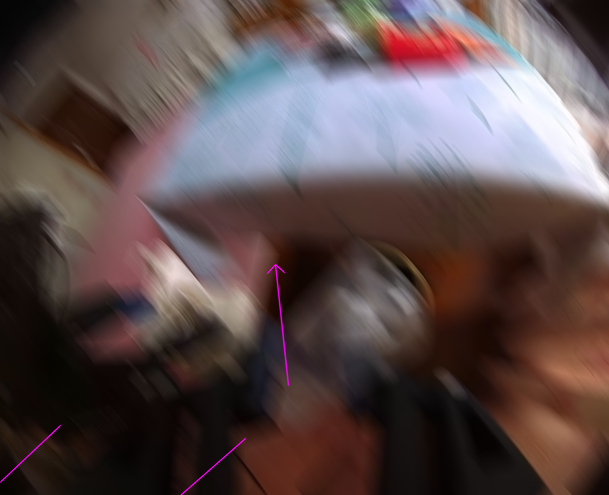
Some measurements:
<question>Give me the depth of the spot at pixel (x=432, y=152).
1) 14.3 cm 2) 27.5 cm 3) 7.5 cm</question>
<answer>1</answer>
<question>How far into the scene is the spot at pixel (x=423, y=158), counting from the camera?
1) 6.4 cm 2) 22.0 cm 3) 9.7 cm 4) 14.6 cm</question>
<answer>4</answer>
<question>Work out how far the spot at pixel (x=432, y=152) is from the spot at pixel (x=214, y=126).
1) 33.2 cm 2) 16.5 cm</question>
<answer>1</answer>
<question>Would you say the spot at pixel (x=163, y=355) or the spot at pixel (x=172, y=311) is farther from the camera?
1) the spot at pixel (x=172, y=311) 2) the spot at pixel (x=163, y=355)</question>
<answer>1</answer>
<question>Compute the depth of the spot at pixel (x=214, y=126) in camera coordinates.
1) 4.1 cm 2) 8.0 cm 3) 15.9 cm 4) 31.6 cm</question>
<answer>4</answer>
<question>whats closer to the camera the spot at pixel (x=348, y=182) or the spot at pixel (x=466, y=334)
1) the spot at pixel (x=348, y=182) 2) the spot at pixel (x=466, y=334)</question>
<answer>1</answer>
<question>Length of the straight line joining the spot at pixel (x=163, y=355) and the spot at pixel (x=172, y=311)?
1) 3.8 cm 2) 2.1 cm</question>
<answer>1</answer>
